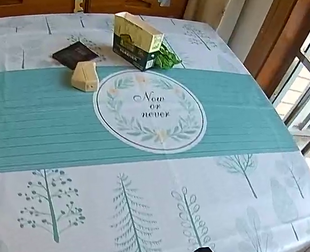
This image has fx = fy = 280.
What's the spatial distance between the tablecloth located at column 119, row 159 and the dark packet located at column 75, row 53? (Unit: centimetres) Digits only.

26.9

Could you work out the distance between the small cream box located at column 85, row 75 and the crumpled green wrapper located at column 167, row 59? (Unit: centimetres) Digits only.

18.1

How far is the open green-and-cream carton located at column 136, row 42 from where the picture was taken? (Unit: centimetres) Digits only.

54.6

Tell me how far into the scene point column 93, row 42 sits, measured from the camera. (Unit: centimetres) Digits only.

61.6

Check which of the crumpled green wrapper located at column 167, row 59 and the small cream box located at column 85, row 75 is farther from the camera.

crumpled green wrapper

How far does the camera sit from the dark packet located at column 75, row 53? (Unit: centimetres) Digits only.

56.1

